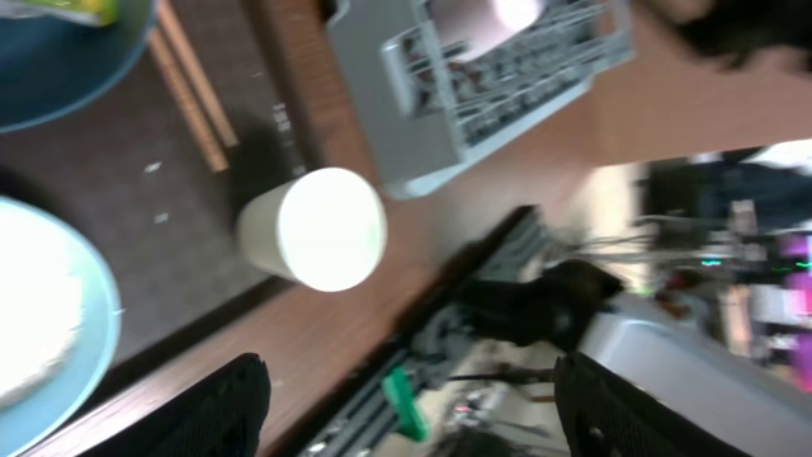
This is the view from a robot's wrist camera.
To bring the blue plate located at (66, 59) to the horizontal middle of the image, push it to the right.
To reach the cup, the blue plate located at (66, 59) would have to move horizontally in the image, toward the right.
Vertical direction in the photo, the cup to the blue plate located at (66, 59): up.
